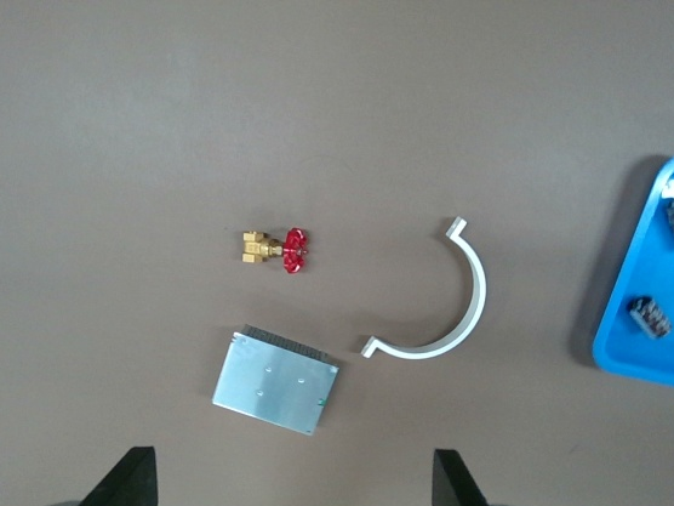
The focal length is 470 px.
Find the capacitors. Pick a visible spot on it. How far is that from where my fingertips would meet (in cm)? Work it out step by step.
Where the fingertips would meet: at (294, 474), depth ≈ 16.4 cm
Capacitors: at (651, 317), depth ≈ 54.9 cm
Forward = object depth - fingertip depth = 54.9 - 16.4 = 38.5 cm
Right of the fingertips ≈ 39.7 cm
Down from the fingertips ≈ -3.8 cm
Distance = √(forward² + right² + down²) = √(38.5² + 39.7² + (-3.8)²) = 55.4 cm
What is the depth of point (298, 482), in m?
0.641
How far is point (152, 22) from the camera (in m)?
0.506
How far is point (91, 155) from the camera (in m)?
0.540
